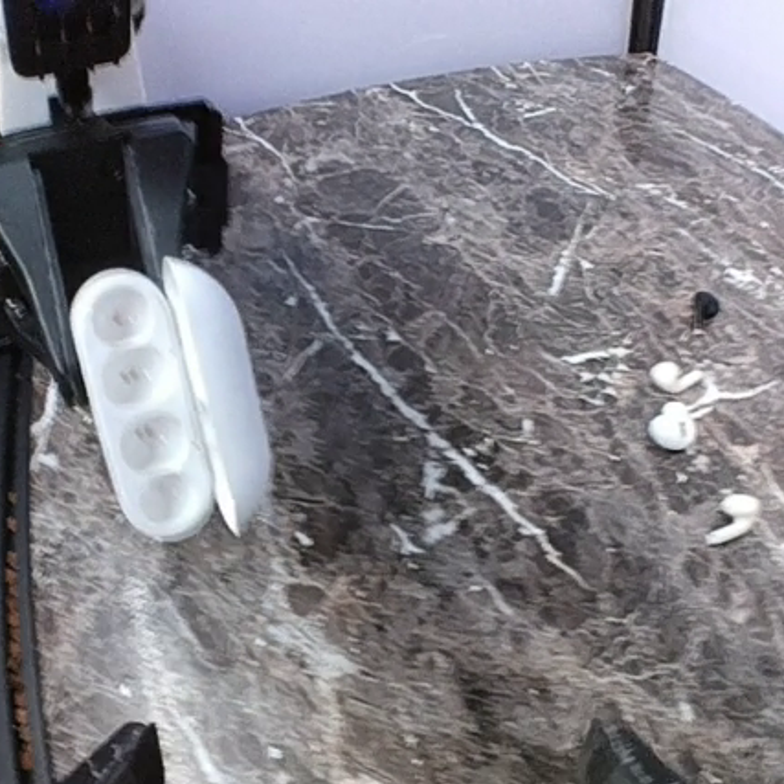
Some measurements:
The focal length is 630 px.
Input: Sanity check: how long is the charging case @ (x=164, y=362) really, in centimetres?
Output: 6.0 cm
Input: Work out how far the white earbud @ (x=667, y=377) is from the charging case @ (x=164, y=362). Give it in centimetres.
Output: 26.4 cm
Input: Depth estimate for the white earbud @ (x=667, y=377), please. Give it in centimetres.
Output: 30.4 cm
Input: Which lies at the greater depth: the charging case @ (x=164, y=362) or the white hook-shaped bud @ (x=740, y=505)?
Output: The white hook-shaped bud
